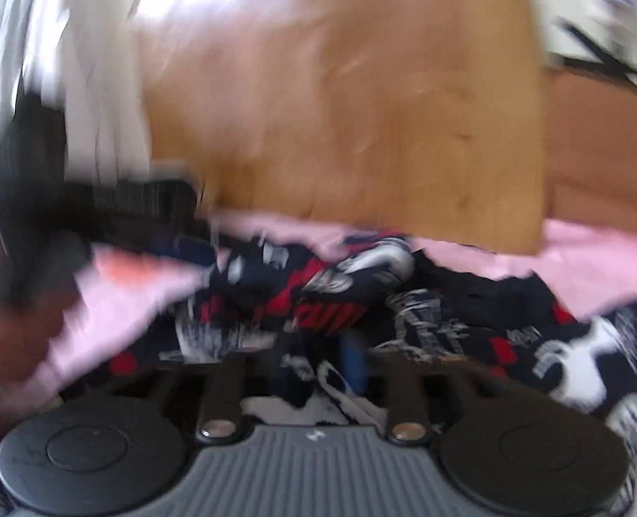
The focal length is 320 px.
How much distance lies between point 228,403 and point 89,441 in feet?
0.105

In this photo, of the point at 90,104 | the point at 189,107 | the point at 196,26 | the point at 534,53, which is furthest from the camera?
the point at 90,104

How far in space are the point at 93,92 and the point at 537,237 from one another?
956mm

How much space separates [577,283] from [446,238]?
0.178 metres

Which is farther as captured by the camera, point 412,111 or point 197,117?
point 197,117

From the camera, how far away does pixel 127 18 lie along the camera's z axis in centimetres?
48.5

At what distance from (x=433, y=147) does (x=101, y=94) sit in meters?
0.789

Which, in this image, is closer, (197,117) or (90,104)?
(197,117)

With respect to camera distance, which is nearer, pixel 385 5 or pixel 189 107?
pixel 385 5

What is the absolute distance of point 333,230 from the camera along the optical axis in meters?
0.465

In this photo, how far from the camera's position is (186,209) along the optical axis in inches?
18.13

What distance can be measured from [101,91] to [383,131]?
0.728 metres

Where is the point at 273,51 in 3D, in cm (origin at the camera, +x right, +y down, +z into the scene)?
(-6.4, -30.0, 39.4)

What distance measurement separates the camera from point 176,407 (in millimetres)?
63

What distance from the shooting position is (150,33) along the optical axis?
476mm

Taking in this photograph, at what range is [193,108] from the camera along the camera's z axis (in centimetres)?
51.0

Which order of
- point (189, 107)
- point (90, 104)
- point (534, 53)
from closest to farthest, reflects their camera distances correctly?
1. point (534, 53)
2. point (189, 107)
3. point (90, 104)

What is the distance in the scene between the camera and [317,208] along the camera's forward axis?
0.473 metres

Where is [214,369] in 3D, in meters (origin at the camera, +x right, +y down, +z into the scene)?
(-0.028, 0.030, 0.079)

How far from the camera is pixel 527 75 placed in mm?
256

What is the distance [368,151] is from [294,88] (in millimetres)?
141

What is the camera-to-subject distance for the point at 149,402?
0.194ft

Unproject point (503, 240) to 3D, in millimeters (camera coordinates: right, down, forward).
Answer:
(223, -22, 341)
